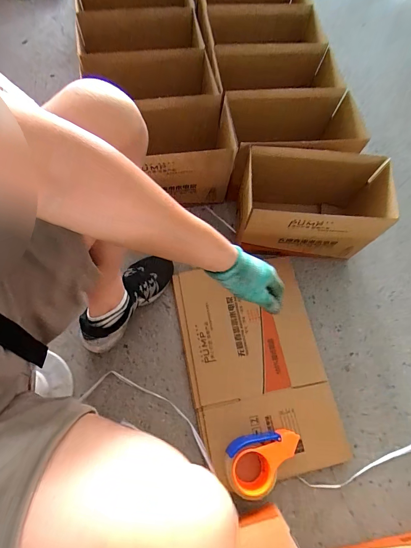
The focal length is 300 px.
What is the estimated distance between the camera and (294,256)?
0.86 meters

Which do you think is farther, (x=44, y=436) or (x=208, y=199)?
(x=208, y=199)

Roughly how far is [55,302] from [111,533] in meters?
0.31

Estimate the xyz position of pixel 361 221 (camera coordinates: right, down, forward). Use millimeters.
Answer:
(351, -118, 685)

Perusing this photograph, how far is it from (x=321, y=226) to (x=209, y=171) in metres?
0.30

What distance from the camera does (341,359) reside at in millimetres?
782

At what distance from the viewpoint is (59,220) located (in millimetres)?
323

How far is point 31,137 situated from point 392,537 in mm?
922

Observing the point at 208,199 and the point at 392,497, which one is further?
the point at 208,199

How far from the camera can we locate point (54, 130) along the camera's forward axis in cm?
27.5

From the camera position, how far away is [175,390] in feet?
2.37

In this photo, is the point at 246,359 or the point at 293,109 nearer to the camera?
the point at 246,359

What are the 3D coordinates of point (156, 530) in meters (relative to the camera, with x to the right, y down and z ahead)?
(-0.038, 0.200, 0.238)

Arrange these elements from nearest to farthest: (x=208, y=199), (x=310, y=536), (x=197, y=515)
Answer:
(x=197, y=515) < (x=310, y=536) < (x=208, y=199)

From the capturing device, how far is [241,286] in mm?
447

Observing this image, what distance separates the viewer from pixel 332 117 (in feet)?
3.12

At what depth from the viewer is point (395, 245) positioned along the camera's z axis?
91.5 cm

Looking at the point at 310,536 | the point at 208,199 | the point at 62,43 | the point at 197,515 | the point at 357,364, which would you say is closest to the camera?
the point at 197,515

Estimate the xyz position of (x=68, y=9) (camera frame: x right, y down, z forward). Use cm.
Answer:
(-50.6, -97.7, 112.4)

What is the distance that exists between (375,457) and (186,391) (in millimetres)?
455

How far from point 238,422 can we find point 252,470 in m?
0.10

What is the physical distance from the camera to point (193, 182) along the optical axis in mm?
775

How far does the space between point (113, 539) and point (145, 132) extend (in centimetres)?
45.7
